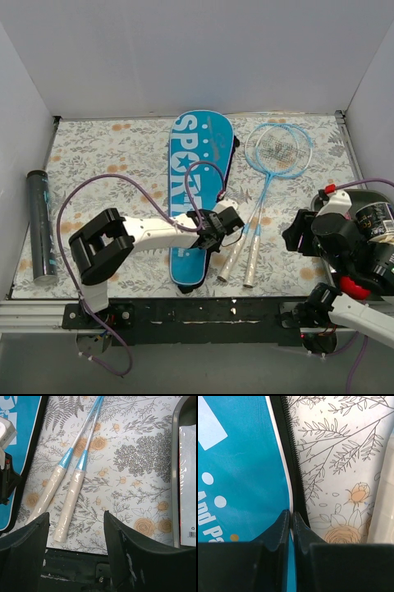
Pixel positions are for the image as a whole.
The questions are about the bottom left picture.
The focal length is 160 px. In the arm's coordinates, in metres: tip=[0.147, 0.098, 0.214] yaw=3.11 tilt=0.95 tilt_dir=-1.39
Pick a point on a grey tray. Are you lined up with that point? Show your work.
Grey tray: pixel (175, 457)
Where the gripper would land if lowered vertically: (104, 509)
Error right in the picture ≈ 0.123 m
Error up in the picture ≈ 0.087 m
Picture right, in the arm's axes = (cos(yaw), sin(yaw)) = (cos(3.11), sin(3.11)) = (-1.000, 0.032)
Picture up, in the arm's axes = (-sin(yaw), cos(yaw)) = (-0.032, -1.000)
Move = error right × picture right + error up × picture up = 0.123 × (-1.000, 0.032) + 0.087 × (-0.032, -1.000) = (-0.126, -0.083) m
New position = tip + move = (0.147, 0.098) + (-0.126, -0.083) = (0.021, 0.015) m
Length of the move = √((-0.126)² + (-0.083)²) = 0.151 m
Lined up (within 0.02 m)? 0.151 ≥ 0.02, so no
